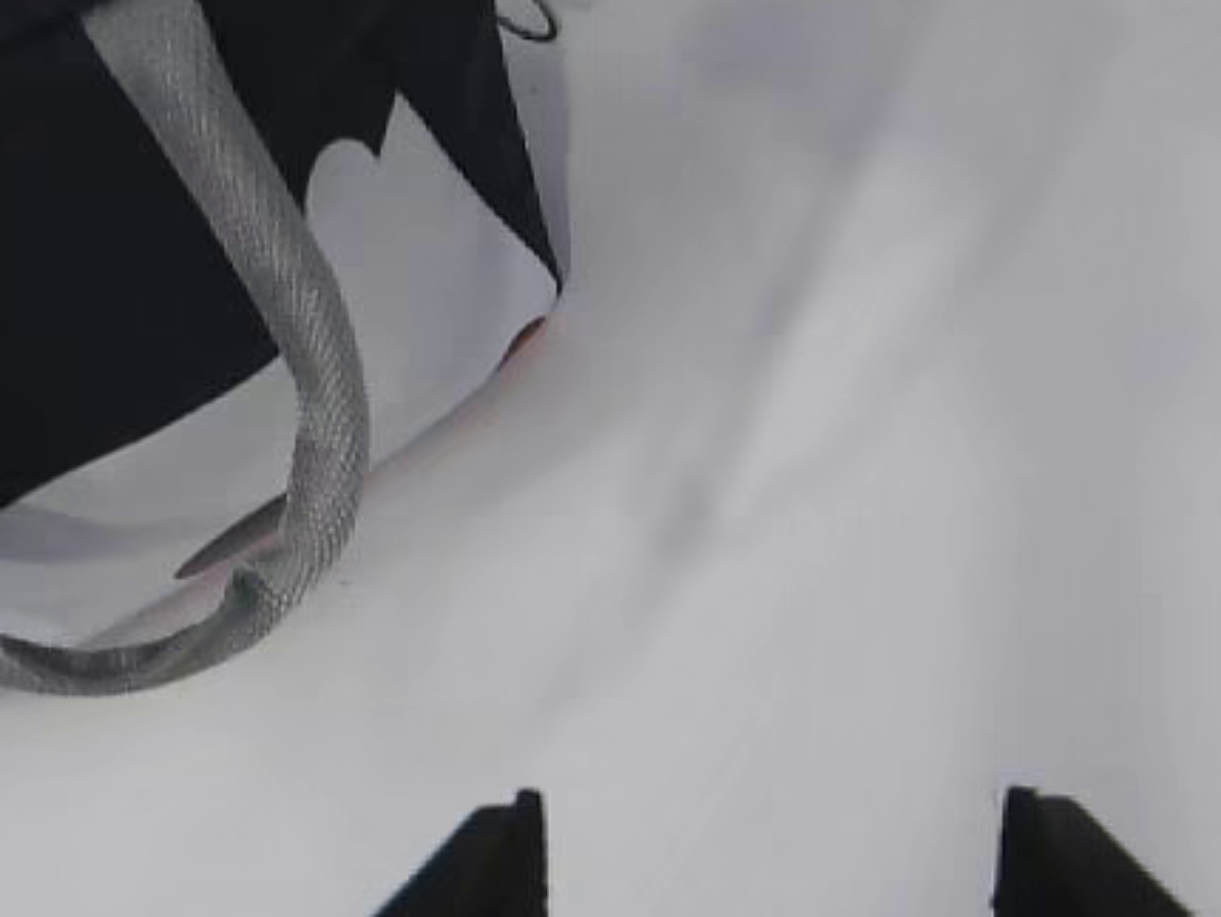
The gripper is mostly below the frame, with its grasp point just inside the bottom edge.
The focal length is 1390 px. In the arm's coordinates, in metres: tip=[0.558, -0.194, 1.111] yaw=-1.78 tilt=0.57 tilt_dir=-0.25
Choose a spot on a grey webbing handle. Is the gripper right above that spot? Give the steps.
Grey webbing handle: at (151, 35)
Where the gripper would land: (724, 829)
Error right in the image ≈ -0.102 m
Error up in the image ≈ 0.143 m
Image right, in the arm's axes = (cos(yaw), sin(yaw)) = (cos(-1.78), sin(-1.78)) = (-0.208, -0.978)
Image up, in the arm's axes = (-sin(yaw), cos(yaw)) = (0.978, -0.208)
Move = error right * image right + error up * image up = -0.102 * (-0.208, -0.978) + 0.143 * (0.978, -0.208) = (0.161, 0.070) m
New position = tip + move = (0.558, -0.194) + (0.161, 0.070) = (0.719, -0.124) m
Distance to move = sqrt(0.161^2 + 0.070^2) = 0.176 m
Lined up (within 0.02 m)? 0.176 >= 0.02, so no
